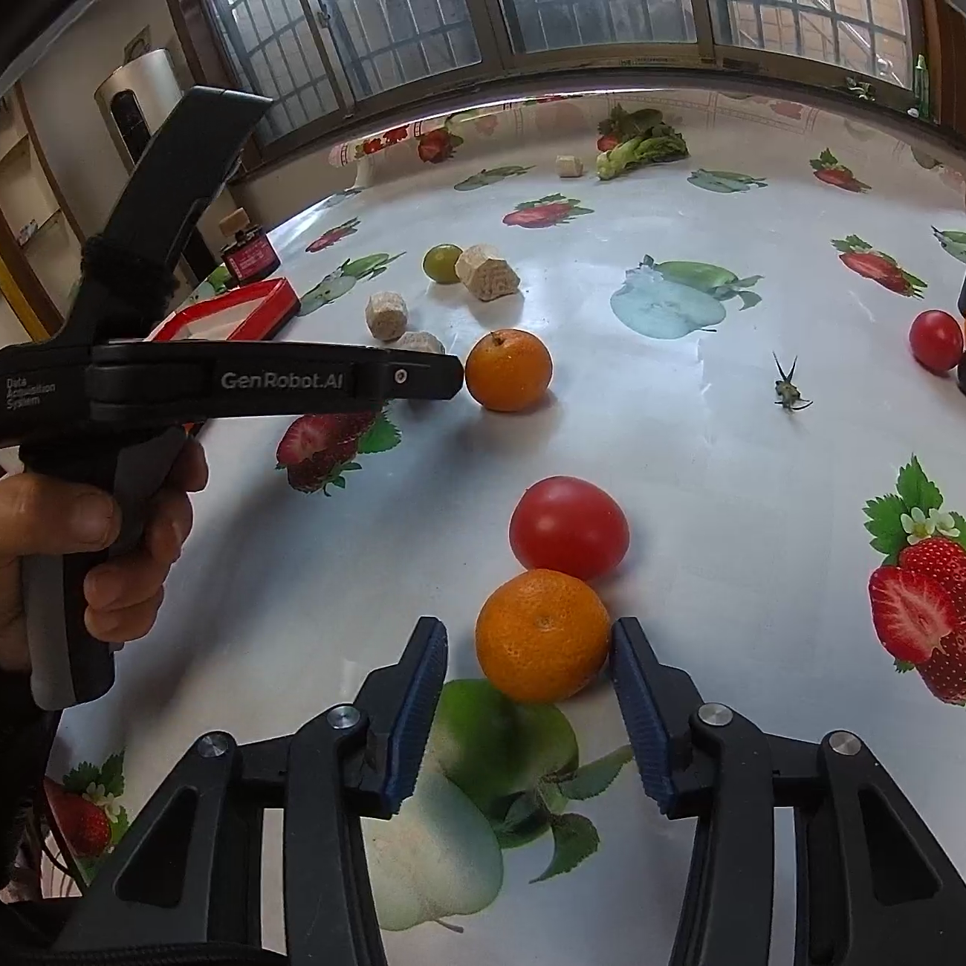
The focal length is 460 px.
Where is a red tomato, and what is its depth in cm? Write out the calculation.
Position in the image: (565, 524)
Endpoints: (513, 515), (629, 539)
Span in the image = √((629 - 513)² + (539 - 515)²) = 118 px
True span ≈ 3.4 cm
Distance from the camera = focal length · true span / span in the image = 460 · 3.4 / 118 = 13.3 cm
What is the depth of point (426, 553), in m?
0.156
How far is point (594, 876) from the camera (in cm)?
9.0
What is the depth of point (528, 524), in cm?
12.7
